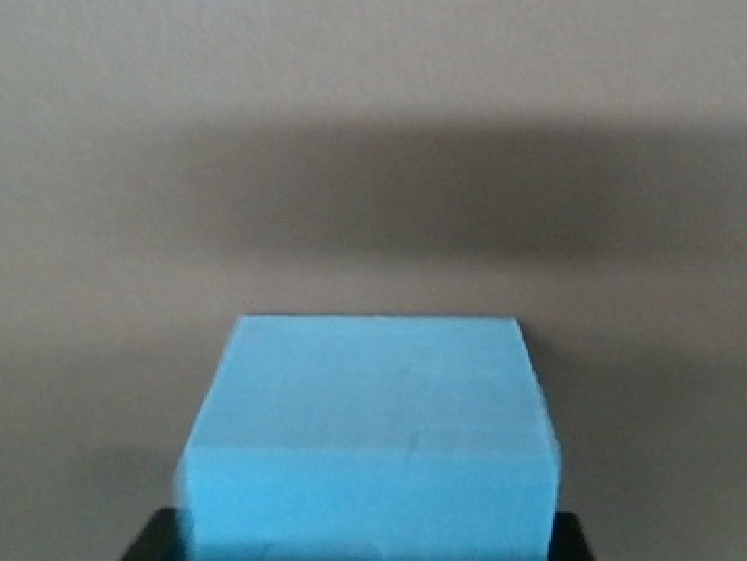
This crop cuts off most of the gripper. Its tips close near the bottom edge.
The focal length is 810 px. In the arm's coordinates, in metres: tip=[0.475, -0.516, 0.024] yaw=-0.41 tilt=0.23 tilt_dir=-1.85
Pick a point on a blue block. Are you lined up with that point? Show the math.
Blue block: pixel (366, 516)
Spot straight below the gripper: (366, 546)
Offset right in the image ~ 0.001 m
Offset up in the image ~ 0.027 m
Image right, in the arm's axes = (cos(yaw), sin(yaw)) = (cos(-0.41), sin(-0.41)) = (0.917, -0.399)
Image up, in the arm's axes = (-sin(yaw), cos(yaw)) = (0.399, 0.917)
Move = offset right * image right + offset up * image up = 0.001 * (0.917, -0.399) + 0.027 * (0.399, 0.917) = (0.012, 0.024) m
Target = tip + move = (0.475, -0.516) + (0.012, 0.024) = (0.487, -0.492) m
Length of the move = sqrt(0.012**2 + 0.024**2) = 0.027 m
Lined up (within 0.02 m)? 0.027 >= 0.02, so no
